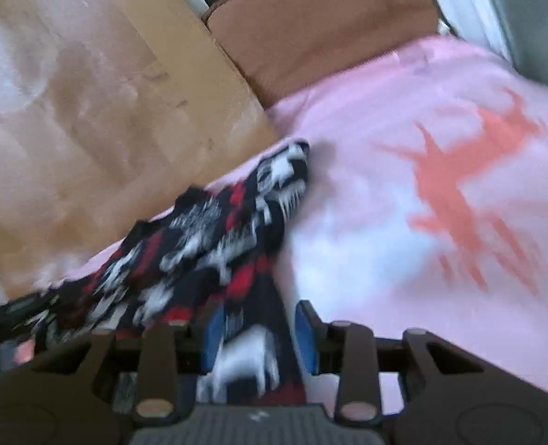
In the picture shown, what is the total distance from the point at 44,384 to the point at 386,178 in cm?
28.3

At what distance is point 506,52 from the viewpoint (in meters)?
0.333

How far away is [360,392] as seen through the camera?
0.061 m

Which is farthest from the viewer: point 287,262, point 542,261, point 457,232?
point 287,262

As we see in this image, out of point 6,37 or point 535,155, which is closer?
point 535,155

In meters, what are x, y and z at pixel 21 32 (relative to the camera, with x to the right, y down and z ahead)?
(-0.390, -0.304, 0.369)

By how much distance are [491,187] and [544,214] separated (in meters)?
0.048

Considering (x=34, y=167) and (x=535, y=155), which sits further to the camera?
(x=34, y=167)

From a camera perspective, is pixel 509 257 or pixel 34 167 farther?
pixel 34 167

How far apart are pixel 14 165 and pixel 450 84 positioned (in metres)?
0.689

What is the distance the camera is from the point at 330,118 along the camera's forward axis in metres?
0.398

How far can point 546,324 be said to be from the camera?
11.8cm

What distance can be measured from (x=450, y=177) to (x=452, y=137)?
0.203ft

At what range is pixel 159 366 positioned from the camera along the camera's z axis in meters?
0.068

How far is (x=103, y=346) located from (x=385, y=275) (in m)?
0.171

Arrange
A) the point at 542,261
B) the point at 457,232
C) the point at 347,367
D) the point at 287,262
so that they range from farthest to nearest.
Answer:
the point at 287,262, the point at 457,232, the point at 542,261, the point at 347,367

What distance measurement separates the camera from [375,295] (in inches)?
7.72

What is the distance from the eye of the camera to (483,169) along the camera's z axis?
222mm

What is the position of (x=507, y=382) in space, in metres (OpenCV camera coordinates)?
(0.051, 0.034, 0.056)

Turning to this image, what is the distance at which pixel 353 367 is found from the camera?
0.072m

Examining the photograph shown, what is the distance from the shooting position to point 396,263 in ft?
0.675

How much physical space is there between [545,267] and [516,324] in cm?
3.8

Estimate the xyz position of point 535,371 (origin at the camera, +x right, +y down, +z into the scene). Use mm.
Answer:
(115, 63, 107)
